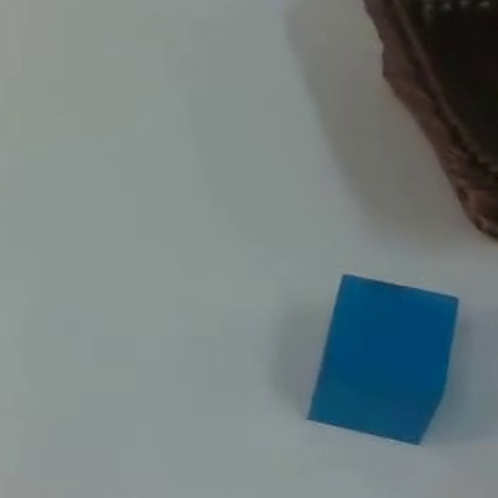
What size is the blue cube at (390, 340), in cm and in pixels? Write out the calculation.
Actual span ≈ 6.6 cm
Endpoints: (368, 434), (403, 286)
Span in pixels = √((403 − 368)² + (434 − 286)²) = 152 px
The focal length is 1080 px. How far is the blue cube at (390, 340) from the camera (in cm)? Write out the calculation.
Distance from the camera = focal length × actual span ÷ span in pixels = 1080 × 6.6 ÷ 152 = 46.9 cm
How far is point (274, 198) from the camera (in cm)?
55.1
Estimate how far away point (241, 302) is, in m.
0.52
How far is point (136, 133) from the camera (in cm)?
57.7
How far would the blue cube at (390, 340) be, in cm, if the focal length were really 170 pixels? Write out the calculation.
Distance from the camera = focal length × actual span ÷ span in pixels = 170 × 6.6 ÷ 152 = 7.4 cm
